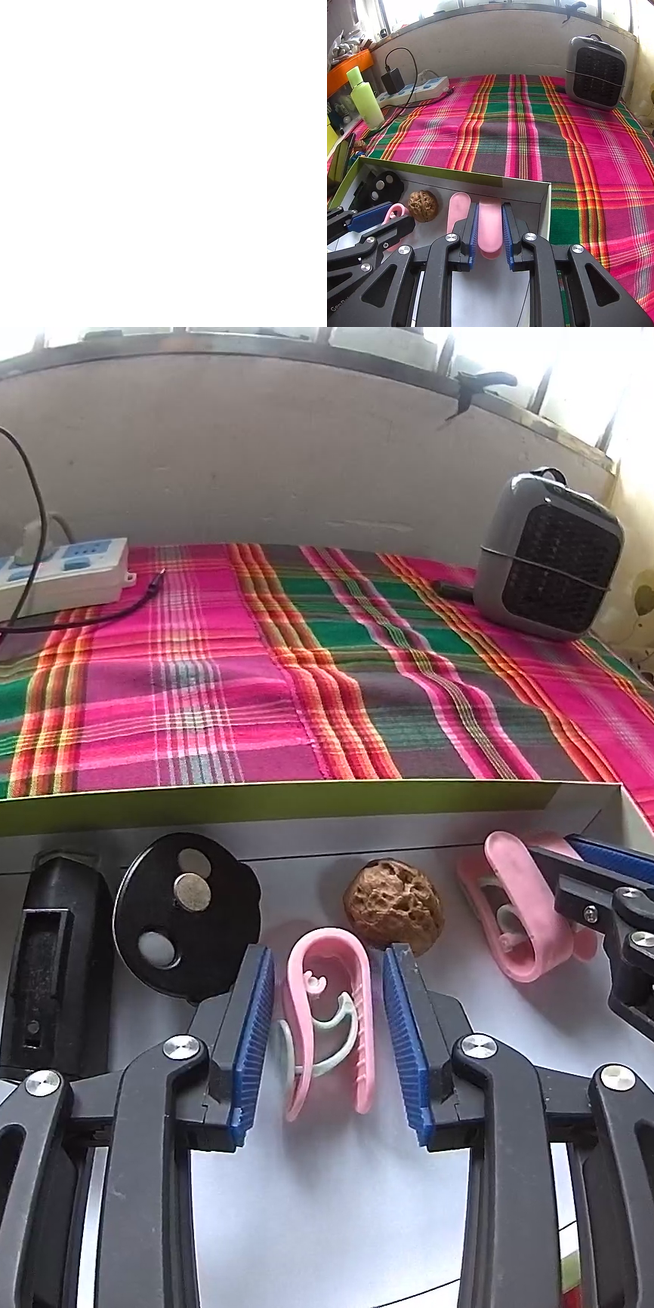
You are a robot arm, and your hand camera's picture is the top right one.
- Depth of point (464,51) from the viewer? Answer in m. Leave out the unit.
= 0.379
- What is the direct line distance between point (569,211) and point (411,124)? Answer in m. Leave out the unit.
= 0.267
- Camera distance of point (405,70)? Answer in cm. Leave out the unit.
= 42.1
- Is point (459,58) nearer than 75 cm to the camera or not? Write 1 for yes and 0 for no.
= 1
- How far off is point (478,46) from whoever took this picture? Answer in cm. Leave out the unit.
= 36.6
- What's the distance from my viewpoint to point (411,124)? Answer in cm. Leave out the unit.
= 24.2
